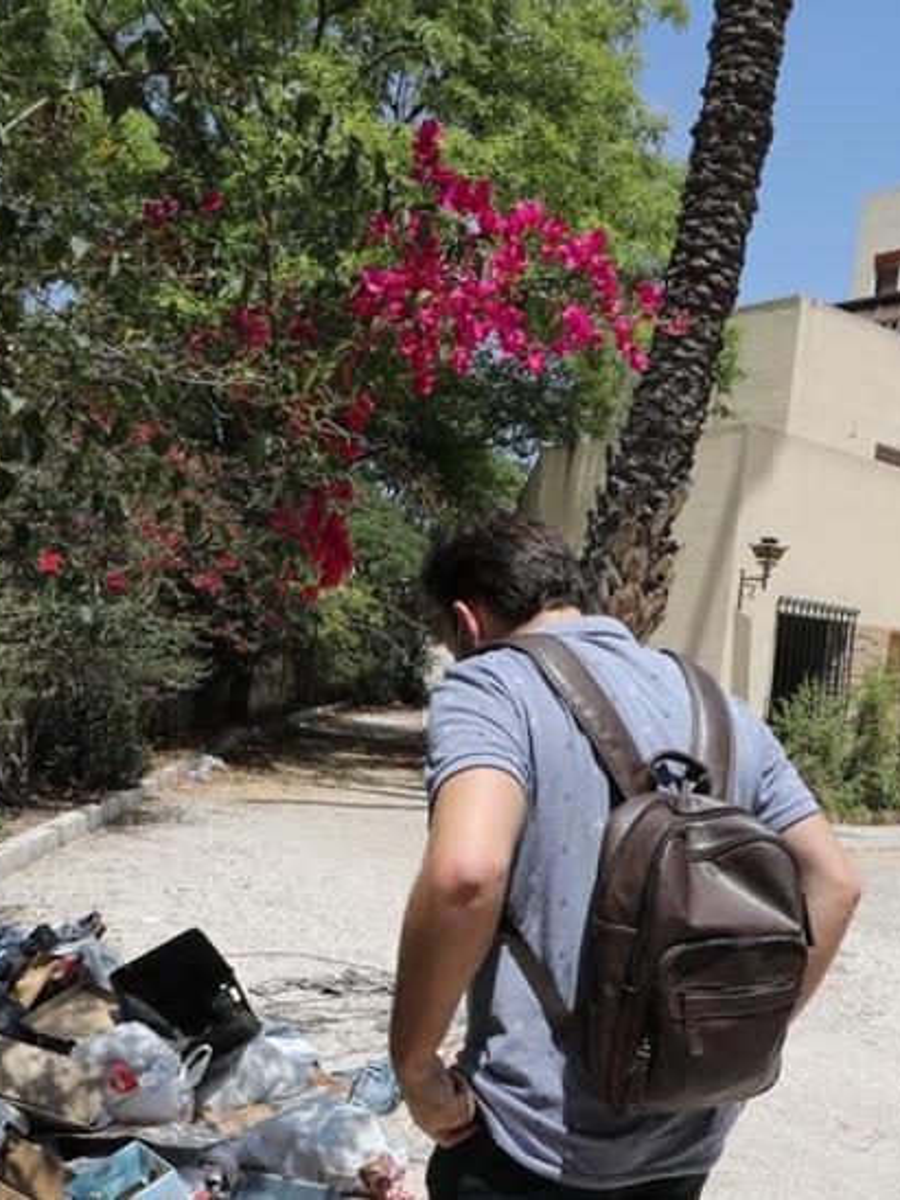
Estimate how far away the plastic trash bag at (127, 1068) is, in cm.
321.5
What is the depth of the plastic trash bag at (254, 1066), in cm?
354.7
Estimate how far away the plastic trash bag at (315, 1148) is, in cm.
317.4
